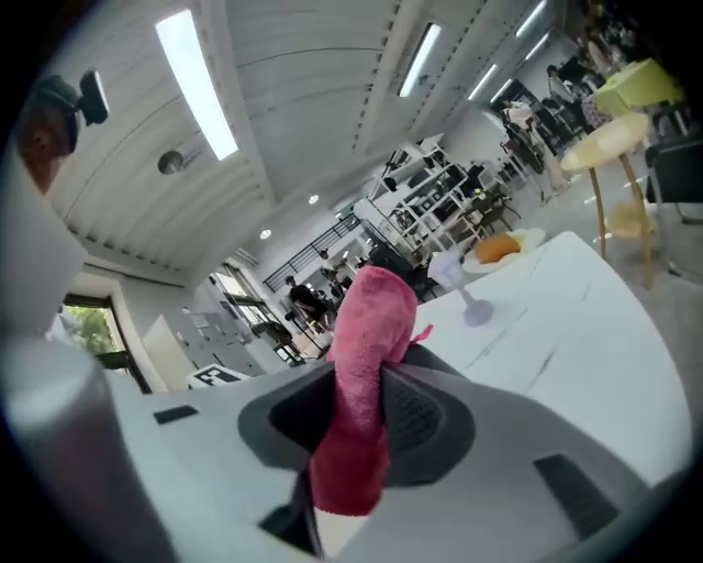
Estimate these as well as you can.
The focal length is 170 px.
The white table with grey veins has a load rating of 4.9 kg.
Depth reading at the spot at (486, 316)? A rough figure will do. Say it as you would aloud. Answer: thirty-one centimetres
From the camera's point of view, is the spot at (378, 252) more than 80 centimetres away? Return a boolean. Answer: true
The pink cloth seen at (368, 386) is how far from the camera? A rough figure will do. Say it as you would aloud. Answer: nine centimetres
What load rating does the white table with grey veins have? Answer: 4.9 kg
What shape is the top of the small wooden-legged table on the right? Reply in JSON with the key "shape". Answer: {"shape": "round"}
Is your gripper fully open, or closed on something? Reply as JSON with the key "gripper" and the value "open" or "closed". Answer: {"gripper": "closed"}
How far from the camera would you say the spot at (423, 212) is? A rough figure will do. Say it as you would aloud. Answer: two hundred fifty-three centimetres
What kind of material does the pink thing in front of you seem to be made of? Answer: soft, fuzzy fabric
